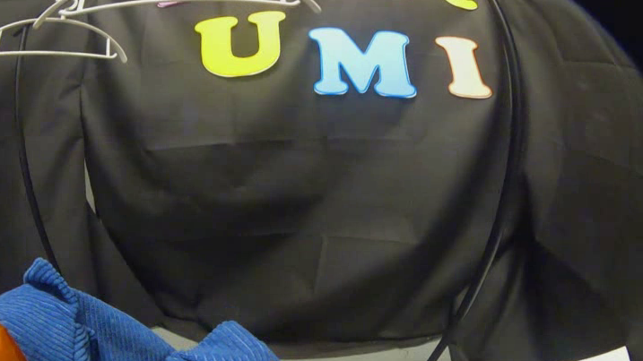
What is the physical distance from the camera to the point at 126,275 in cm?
90.5

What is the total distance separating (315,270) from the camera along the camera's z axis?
36.04 inches

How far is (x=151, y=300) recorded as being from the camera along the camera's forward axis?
968mm

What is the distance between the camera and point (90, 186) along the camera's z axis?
0.86 metres

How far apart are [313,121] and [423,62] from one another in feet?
1.57

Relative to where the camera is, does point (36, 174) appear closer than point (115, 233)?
Yes

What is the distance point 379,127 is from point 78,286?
121.8 cm

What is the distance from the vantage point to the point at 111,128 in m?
0.83

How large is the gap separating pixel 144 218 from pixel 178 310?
1.579ft

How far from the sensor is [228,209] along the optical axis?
2.902 ft

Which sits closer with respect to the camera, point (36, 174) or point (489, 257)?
point (489, 257)

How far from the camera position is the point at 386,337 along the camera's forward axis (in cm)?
97.6

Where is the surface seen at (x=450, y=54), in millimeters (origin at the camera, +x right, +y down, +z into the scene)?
(488, -536, 866)

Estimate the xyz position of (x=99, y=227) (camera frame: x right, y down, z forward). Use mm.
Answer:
(-842, 170, 847)

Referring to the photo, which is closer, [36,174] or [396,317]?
[36,174]

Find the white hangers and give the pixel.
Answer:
[160,2]

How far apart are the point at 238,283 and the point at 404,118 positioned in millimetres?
858

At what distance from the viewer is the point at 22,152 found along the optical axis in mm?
378
